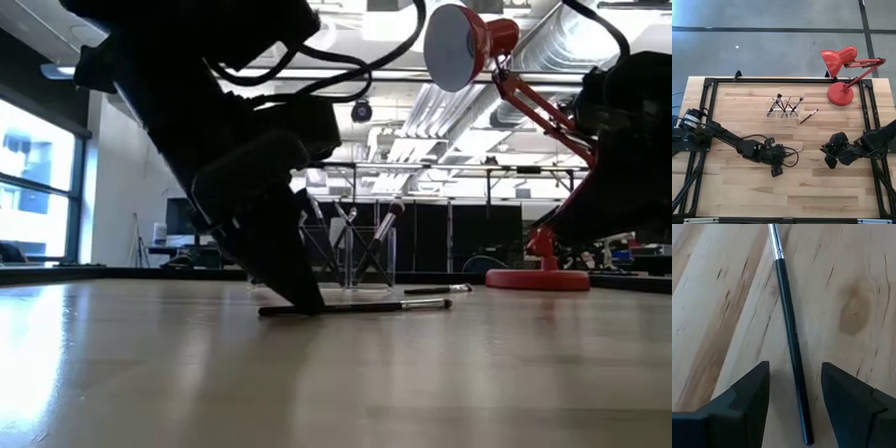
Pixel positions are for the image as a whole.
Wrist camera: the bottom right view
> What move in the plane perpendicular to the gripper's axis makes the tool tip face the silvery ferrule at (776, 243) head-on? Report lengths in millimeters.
13 mm to the left and 69 mm up
